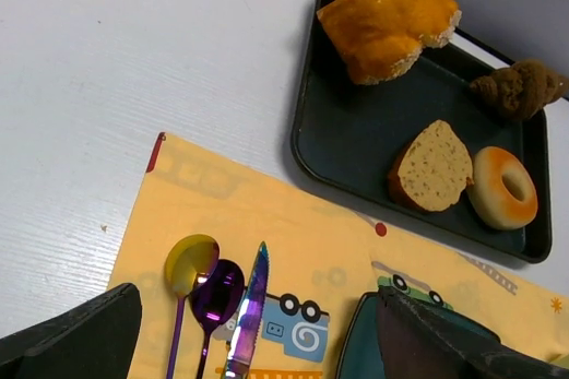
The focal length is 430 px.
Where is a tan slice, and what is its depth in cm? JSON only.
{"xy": [430, 174], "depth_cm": 44.0}
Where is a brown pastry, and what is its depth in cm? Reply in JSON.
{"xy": [518, 90], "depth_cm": 50.0}
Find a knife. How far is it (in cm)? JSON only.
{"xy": [237, 367], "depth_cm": 33.3}
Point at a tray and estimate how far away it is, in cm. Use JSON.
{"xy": [351, 128], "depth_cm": 43.9}
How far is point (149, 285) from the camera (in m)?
0.323
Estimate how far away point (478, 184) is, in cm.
46.5
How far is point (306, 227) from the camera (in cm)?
39.1
